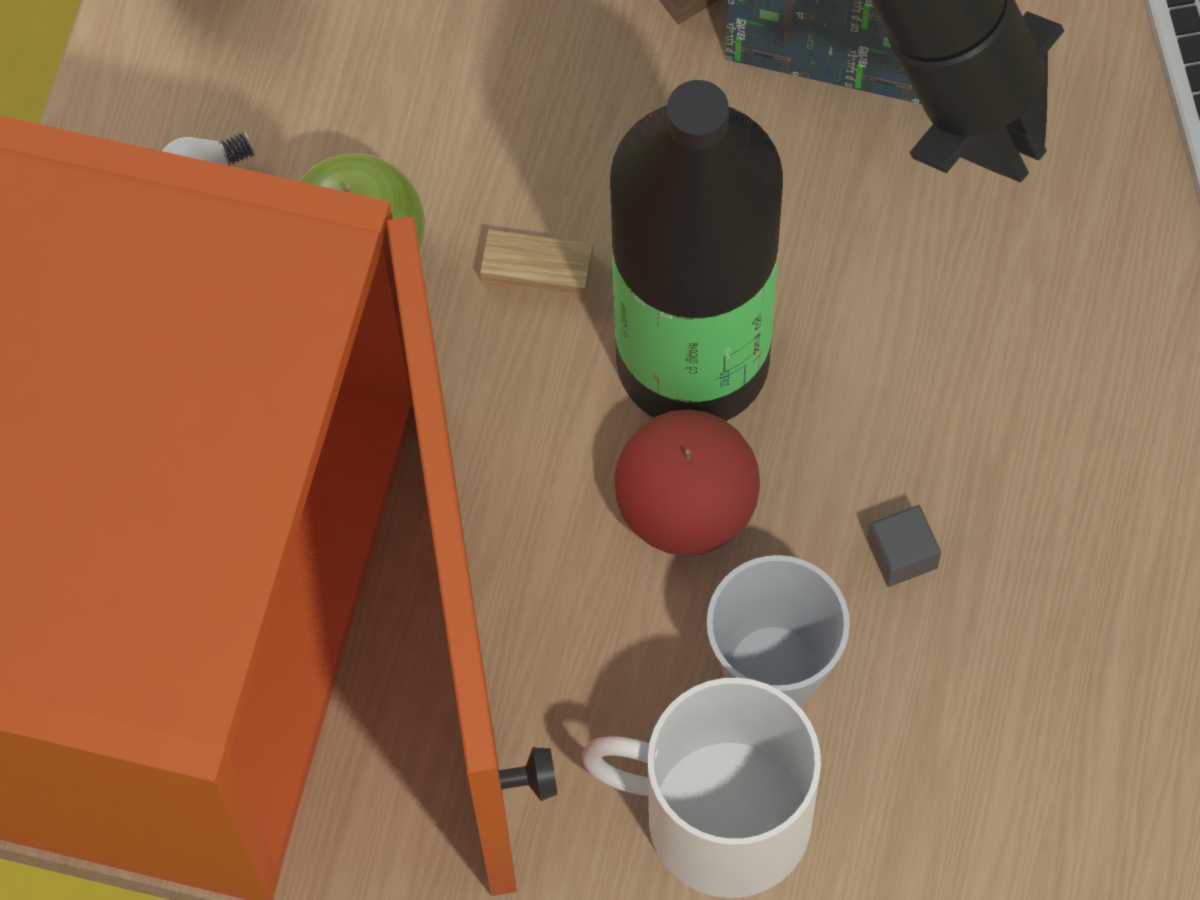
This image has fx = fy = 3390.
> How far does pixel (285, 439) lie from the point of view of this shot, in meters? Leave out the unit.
1.66
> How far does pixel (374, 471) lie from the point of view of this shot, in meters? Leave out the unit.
1.90
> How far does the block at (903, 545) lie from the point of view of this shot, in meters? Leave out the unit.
1.86
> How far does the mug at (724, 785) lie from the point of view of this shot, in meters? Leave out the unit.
1.84
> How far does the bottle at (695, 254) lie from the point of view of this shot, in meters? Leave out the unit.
1.70
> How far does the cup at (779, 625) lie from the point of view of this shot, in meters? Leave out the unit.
1.87
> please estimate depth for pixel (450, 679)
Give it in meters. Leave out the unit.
1.87
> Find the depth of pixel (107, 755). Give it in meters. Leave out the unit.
1.60
